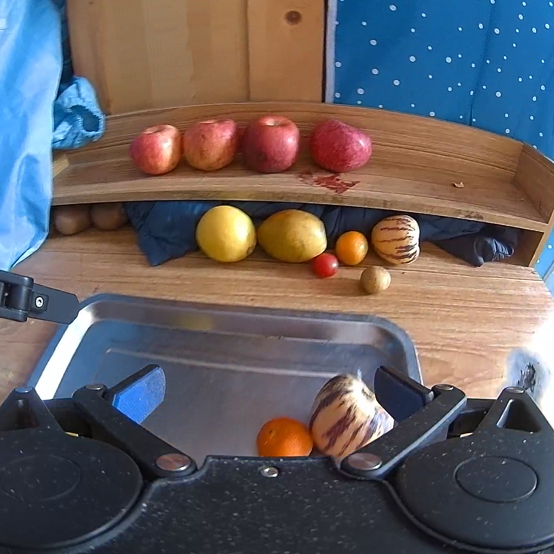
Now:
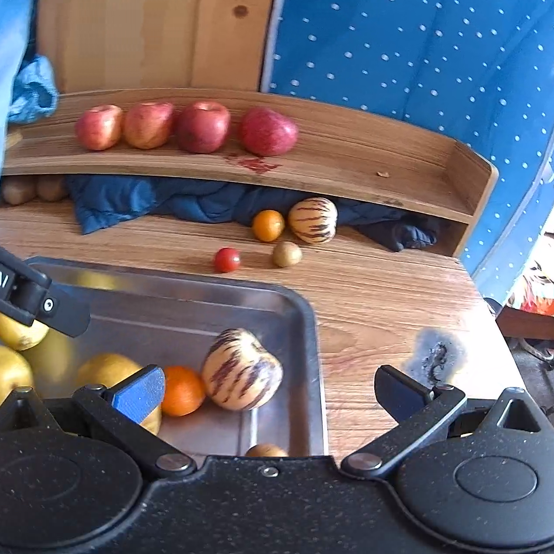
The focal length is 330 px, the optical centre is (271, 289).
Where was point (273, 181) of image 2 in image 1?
[354, 200]
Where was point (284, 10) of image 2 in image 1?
[338, 14]
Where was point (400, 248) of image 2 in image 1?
[481, 263]
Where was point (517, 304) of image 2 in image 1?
out of view
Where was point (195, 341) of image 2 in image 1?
[293, 384]
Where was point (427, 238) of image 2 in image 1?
[505, 249]
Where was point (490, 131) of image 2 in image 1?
out of view
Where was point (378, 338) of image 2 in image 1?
[473, 365]
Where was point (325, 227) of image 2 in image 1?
[411, 247]
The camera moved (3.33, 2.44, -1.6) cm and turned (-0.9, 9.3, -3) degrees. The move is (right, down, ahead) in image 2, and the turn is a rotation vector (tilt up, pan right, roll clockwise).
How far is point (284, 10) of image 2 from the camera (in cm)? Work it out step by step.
In image 1: (338, 14)
Lens distortion: too large to triangulate
Depth by eye: about 28.2 cm
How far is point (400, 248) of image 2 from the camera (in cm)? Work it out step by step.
In image 1: (481, 263)
Lens distortion: too large to triangulate
Depth by eye: about 37.4 cm
